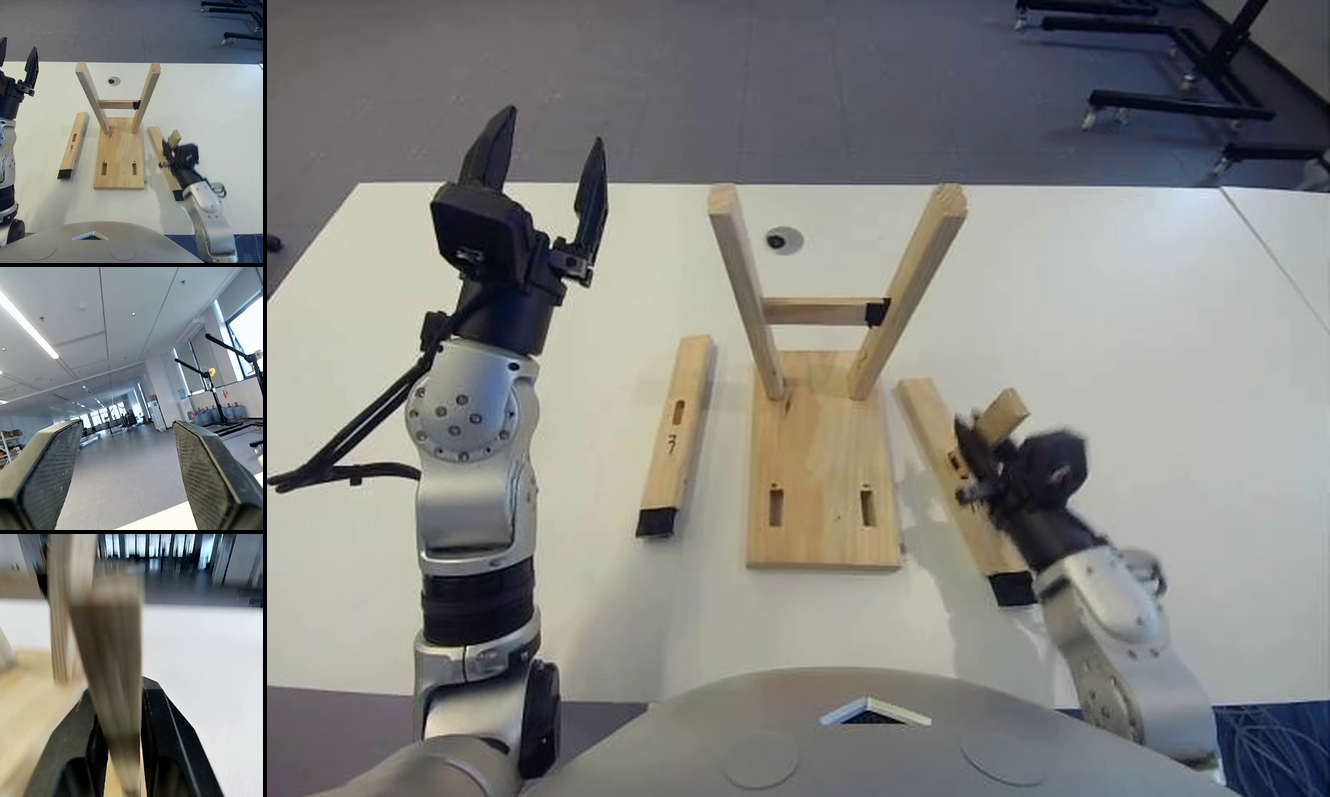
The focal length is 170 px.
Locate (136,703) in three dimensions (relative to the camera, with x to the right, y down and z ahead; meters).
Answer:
(0.002, 0.013, 0.057)

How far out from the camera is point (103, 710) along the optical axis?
2.21 inches

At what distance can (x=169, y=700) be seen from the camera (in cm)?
6.9

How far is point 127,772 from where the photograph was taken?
0.238 ft

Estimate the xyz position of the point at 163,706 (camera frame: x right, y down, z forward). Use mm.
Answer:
(13, 16, 66)

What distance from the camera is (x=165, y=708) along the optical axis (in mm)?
65

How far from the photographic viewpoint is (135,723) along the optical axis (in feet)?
0.20

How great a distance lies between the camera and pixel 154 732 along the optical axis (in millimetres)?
56

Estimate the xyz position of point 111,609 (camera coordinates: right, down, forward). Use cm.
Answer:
(-0.6, -1.5, 4.5)

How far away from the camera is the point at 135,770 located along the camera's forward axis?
0.240 feet

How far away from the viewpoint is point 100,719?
58 mm

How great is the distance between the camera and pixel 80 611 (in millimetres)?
45
